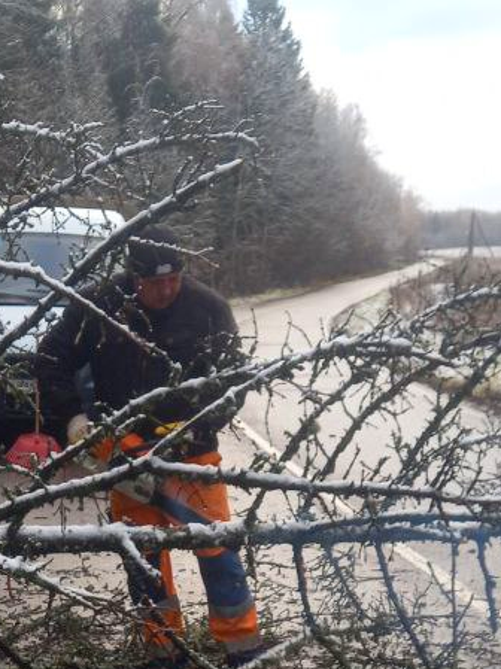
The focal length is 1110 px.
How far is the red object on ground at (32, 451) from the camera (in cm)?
459.4
